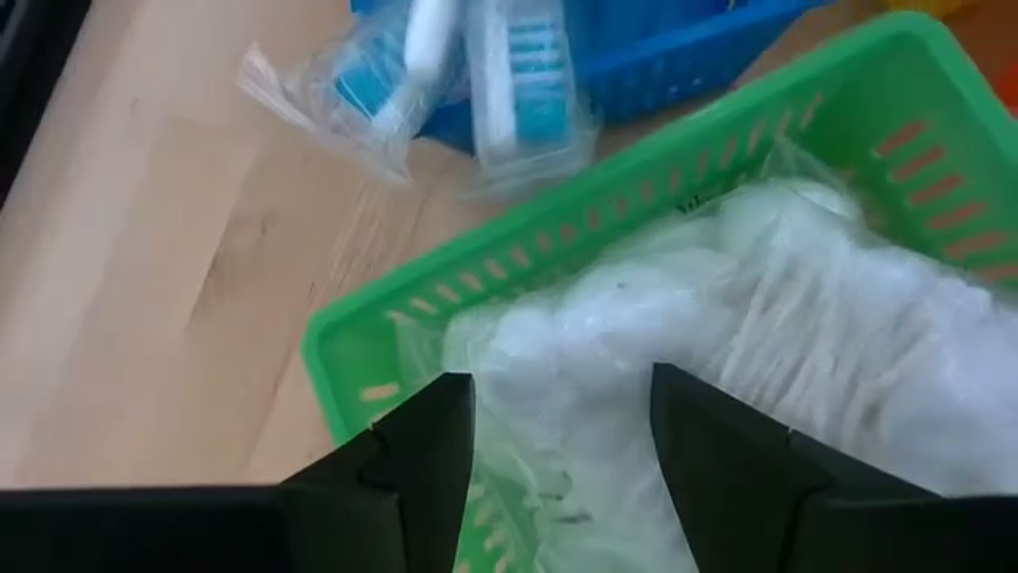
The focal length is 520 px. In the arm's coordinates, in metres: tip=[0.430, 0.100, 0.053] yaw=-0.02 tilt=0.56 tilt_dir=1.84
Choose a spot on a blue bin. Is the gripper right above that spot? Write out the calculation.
Blue bin: at (662, 50)
Spot straight below the gripper: (563, 382)
Offset right in the image ~ 0.024 m
Offset up in the image ~ 0.076 m
Image right, in the arm's axes = (cos(yaw), sin(yaw)) = (cos(-0.02), sin(-0.02)) = (1.000, -0.020)
Image up, in the arm's axes = (-sin(yaw), cos(yaw)) = (0.020, 1.000)
Move = offset right * image right + offset up * image up = 0.024 * (1.000, -0.020) + 0.076 * (0.020, 1.000) = (0.026, 0.076) m
Target = tip + move = (0.430, 0.100) + (0.026, 0.076) = (0.456, 0.176) m
Length of the move = sqrt(0.026**2 + 0.076**2) = 0.080 m
Lined up (within 0.02 m)? 0.080 >= 0.02, so no
